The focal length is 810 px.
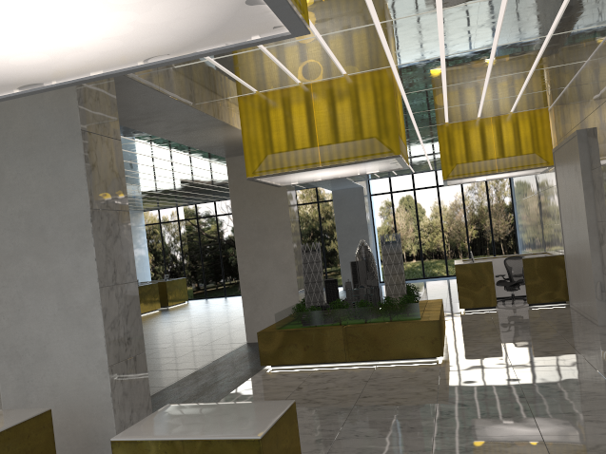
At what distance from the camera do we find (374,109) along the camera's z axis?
1726 cm

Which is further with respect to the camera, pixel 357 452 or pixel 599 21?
pixel 599 21

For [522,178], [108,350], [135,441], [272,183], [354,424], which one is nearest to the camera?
[135,441]

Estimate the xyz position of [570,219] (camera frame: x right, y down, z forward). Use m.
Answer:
(6.77, -0.13, 24.26)

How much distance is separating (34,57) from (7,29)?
0.72 metres

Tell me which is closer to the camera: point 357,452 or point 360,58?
point 357,452

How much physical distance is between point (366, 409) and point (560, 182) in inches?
562

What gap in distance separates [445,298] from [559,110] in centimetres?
1003

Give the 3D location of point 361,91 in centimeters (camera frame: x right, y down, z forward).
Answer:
(107, -269, 1731)

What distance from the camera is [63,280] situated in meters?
9.96

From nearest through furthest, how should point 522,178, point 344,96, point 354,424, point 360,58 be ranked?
point 354,424 → point 360,58 → point 344,96 → point 522,178

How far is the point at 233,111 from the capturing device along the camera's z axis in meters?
18.3

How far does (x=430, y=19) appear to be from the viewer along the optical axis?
13.9 metres

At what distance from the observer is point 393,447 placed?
1056cm

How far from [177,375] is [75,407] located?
8227 millimetres

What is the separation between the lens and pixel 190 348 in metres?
23.5

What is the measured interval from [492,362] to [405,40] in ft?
20.7

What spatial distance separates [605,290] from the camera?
69.3ft

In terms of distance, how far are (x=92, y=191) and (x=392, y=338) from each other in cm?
906

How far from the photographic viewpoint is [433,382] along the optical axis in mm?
15076

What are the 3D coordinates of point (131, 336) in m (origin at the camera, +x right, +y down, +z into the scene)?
(-2.26, 1.48, 10.76)

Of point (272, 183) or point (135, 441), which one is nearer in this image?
point (135, 441)

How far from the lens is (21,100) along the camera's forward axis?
10.1 metres
